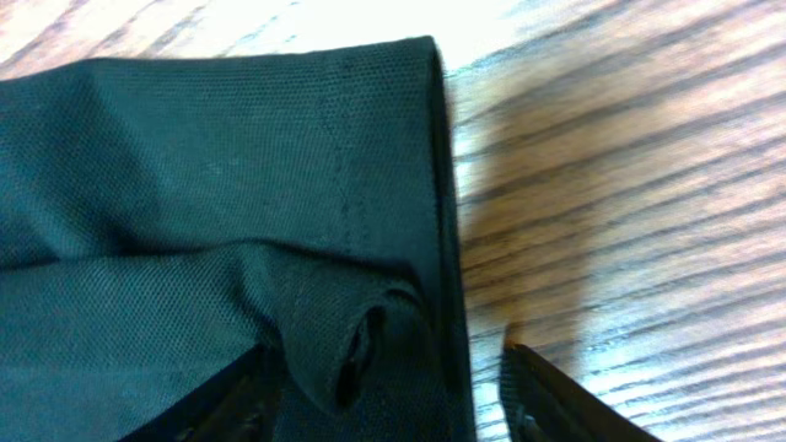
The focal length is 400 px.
<question>How far must I push the gripper forward so the fingertips line up with the dark fabric at (227, 209)?</question>
<answer>Around 1.4 cm.</answer>
<question>Operator question: how far should I jog the arm left/right and up/down to center on the dark fabric at (227, 209)?</question>
<answer>3.8 cm to the left / 3.5 cm up.</answer>
